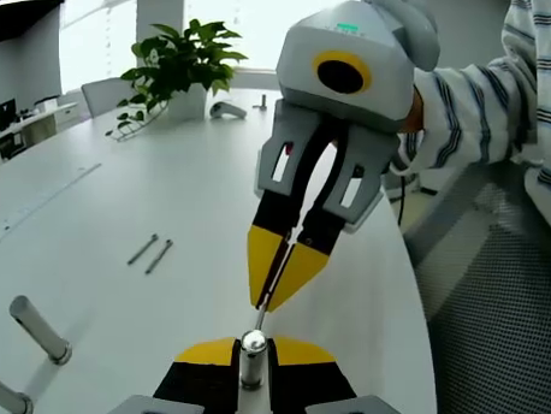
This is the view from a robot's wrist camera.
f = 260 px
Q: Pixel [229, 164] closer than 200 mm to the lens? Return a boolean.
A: false
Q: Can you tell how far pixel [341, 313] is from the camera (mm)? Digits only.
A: 205
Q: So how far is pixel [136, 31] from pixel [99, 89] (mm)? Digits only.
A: 1842
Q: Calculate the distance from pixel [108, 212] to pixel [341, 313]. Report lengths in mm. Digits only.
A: 320
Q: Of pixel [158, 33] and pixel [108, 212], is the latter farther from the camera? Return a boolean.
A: false
